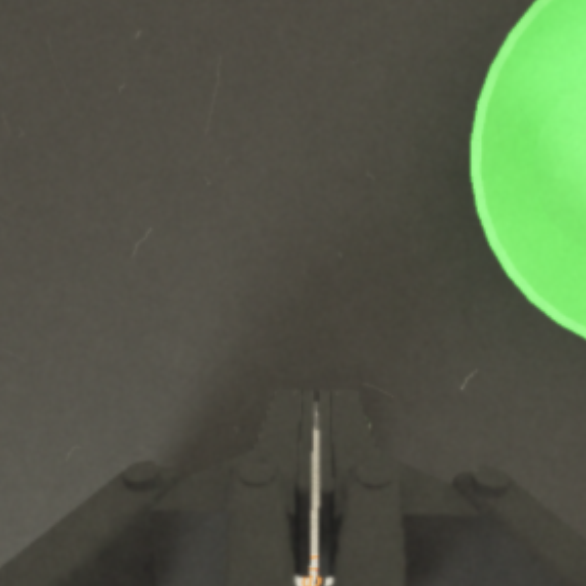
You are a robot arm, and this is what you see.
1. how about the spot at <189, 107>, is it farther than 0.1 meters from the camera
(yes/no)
yes
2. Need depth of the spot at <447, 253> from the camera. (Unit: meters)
0.213 meters
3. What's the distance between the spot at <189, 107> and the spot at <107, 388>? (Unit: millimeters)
123 millimeters
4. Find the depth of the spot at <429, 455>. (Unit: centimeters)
22.4 centimeters
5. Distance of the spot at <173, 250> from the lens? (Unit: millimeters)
224 millimeters
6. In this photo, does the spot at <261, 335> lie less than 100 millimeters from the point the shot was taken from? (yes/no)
no
